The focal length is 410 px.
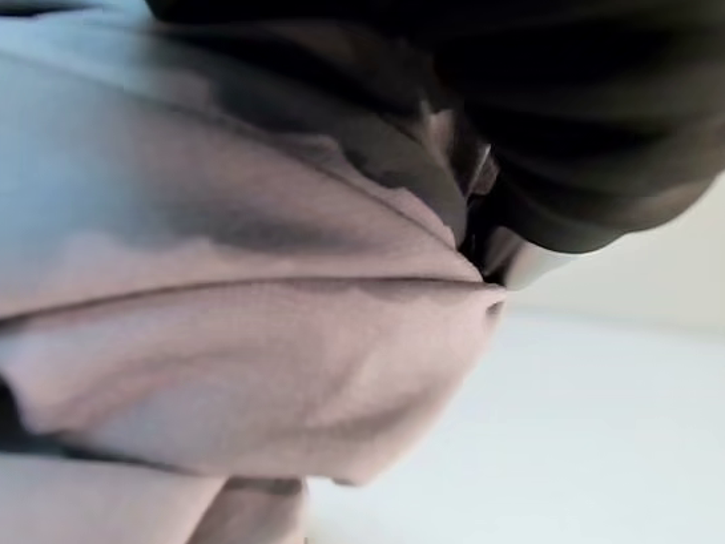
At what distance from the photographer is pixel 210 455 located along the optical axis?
71 mm

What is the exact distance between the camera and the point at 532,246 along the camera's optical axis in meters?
0.086

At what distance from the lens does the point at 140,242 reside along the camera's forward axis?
0.068 m

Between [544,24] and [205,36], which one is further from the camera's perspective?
[205,36]

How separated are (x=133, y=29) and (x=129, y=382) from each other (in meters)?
0.060

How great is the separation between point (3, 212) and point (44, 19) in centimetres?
3.7

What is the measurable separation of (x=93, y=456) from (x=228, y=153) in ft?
0.177

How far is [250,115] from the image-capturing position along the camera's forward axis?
0.263 ft

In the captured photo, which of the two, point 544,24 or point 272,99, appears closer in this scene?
point 544,24

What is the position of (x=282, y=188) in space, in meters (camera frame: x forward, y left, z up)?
(0.075, 0.014, 0.015)

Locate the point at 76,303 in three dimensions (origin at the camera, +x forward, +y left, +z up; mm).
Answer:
(67, 44, -5)

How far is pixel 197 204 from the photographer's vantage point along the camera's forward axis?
72 millimetres

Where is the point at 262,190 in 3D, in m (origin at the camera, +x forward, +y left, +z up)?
(0.074, 0.017, 0.014)

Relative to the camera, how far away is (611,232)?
78 millimetres

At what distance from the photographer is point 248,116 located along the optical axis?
0.263 feet

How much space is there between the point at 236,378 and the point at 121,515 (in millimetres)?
25

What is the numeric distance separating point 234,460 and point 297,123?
63 mm

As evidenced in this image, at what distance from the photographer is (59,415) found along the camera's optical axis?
6.5 cm

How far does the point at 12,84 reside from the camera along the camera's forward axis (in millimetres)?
69

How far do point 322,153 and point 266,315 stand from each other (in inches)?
1.31
